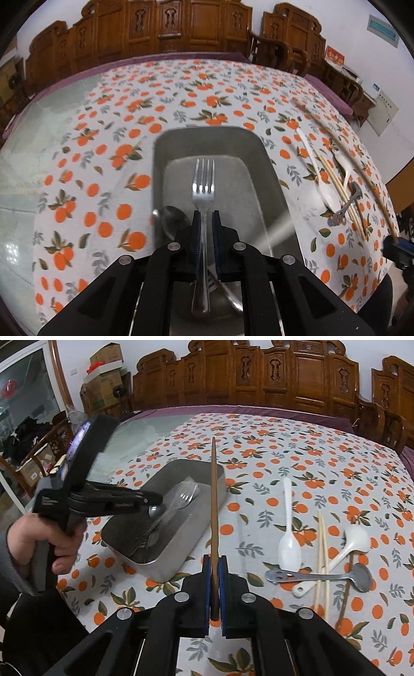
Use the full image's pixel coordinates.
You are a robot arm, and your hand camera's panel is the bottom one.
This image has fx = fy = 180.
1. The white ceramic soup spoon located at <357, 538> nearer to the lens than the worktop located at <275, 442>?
Yes
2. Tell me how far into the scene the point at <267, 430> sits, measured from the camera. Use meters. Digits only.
0.525
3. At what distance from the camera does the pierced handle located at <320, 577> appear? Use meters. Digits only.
0.184
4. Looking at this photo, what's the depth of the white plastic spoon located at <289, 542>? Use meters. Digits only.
0.231
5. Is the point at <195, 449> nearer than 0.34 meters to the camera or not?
No
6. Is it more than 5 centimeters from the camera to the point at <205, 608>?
Yes
